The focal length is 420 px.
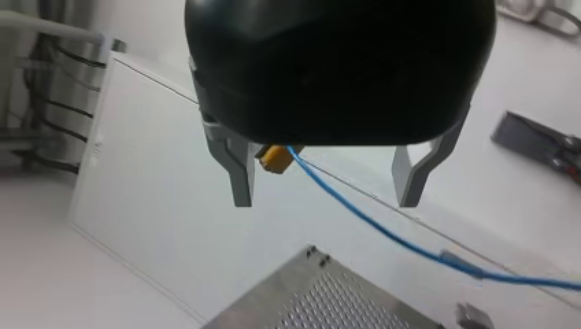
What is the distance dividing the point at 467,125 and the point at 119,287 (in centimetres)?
126.2

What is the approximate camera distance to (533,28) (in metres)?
1.180

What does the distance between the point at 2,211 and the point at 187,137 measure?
790mm

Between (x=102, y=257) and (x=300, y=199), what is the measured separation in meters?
0.818

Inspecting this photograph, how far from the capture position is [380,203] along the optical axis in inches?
45.61

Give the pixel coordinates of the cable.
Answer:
(370, 220)

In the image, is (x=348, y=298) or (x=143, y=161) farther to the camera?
(x=143, y=161)

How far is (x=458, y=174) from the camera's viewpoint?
4.282 feet

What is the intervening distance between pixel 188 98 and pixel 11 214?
0.830m

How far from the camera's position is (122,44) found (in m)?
1.736

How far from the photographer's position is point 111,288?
1.416 m

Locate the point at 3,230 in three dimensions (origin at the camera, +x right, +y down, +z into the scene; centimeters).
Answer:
(-101.7, 18.6, 145.2)

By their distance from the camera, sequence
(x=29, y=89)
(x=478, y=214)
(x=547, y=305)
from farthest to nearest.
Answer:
(x=29, y=89)
(x=478, y=214)
(x=547, y=305)

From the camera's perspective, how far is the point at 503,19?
3.943ft

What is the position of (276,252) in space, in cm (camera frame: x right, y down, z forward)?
(-6.0, 23.7, 130.9)

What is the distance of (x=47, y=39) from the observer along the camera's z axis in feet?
5.393

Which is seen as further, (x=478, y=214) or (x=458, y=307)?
(x=478, y=214)

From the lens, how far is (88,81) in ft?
5.815
